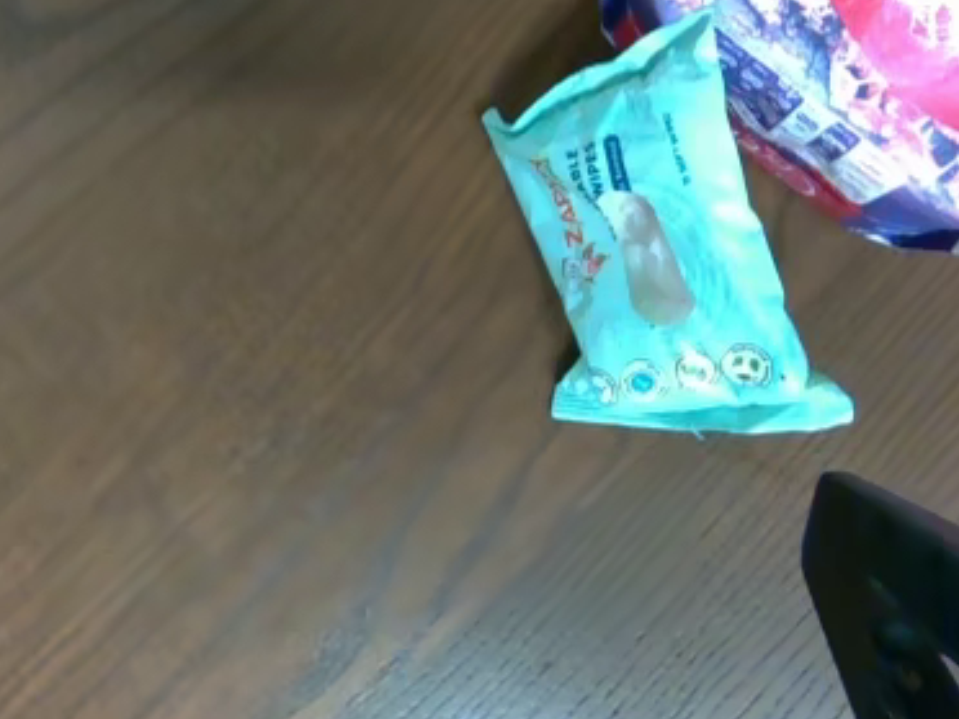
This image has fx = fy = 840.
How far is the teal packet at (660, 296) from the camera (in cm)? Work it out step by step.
True span ≈ 11.7 cm
Edge pixels: (579, 73), (709, 429)
Span in the image = sqrt((709 - 579)^2 + (429 - 73)^2) = 379 px
Depth = focal length * true span / span in the image = 840 * 11.7 / 379 = 25.9 cm
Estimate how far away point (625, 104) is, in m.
0.250
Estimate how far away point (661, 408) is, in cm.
24.9
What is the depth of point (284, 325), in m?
0.295
